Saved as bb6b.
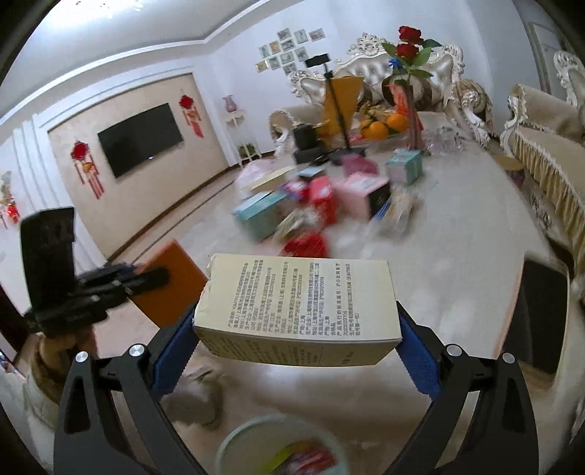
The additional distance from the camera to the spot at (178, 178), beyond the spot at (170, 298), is 278 cm.
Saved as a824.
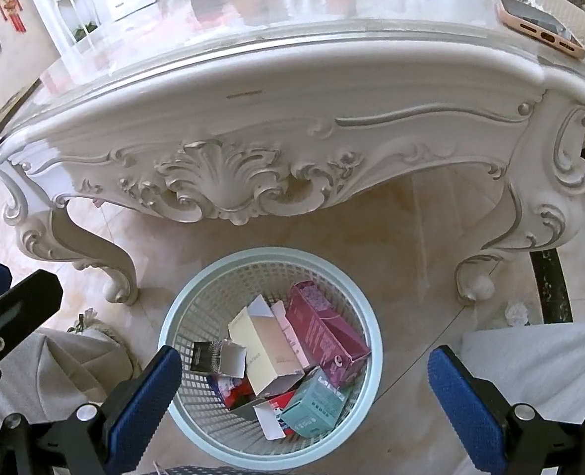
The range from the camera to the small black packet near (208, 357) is 35 cm.
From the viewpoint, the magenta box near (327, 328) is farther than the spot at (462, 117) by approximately 9 cm.
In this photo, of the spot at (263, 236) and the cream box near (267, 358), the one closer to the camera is the cream box near (267, 358).
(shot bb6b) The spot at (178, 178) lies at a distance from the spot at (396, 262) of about 344 cm.
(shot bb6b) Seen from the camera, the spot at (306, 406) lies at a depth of 14 cm.
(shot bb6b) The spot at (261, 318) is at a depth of 9 cm.
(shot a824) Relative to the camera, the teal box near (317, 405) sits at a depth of 28 cm.
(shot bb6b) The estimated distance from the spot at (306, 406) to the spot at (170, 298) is 15 cm.
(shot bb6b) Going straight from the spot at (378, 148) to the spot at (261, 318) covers 69 cm.
